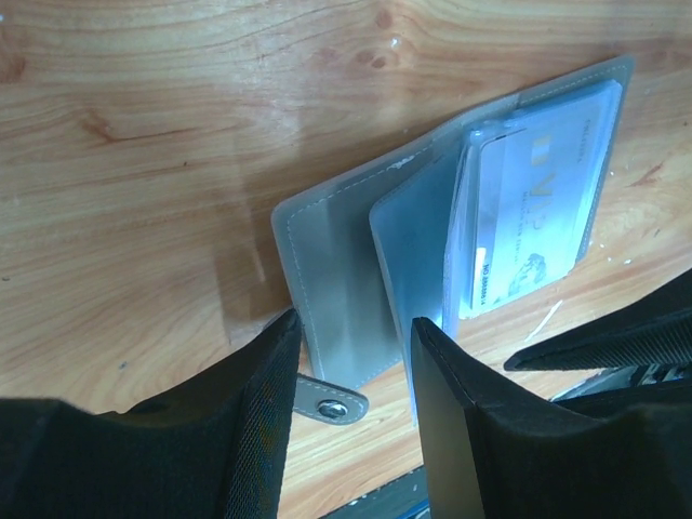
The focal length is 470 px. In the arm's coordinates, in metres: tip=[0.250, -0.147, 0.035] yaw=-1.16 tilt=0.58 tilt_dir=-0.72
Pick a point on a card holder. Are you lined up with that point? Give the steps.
Card holder: pixel (374, 231)
Where the gripper would land: (326, 285)
Offset right in the picture ≈ 0.015 m
Offset up in the picture ≈ 0.021 m
Picture right, in the arm's axes = (cos(yaw), sin(yaw)) = (cos(-1.16), sin(-1.16)) = (0.399, -0.917)
Picture up, in the arm's axes = (-sin(yaw), cos(yaw)) = (0.917, 0.399)
Move = offset right × picture right + offset up × picture up = 0.015 × (0.399, -0.917) + 0.021 × (0.917, 0.399) = (0.025, -0.005) m
Target = tip + move = (0.250, -0.147) + (0.025, -0.005) = (0.275, -0.152) m
Length of the move = √(0.025² + (-0.005)²) = 0.025 m
Lined up (within 0.02 m)? 0.025 ≥ 0.02, so no
